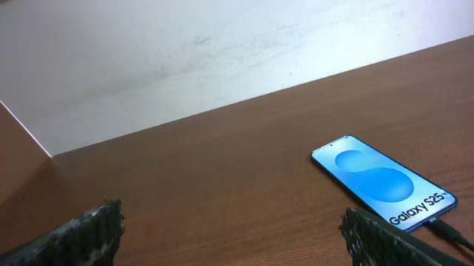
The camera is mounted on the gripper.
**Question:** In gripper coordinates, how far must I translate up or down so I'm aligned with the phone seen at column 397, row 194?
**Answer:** down: 10.5 cm

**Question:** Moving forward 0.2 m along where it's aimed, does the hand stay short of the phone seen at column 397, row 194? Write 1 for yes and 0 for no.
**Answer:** 0

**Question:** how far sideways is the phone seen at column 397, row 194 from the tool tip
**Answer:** right: 17.7 cm

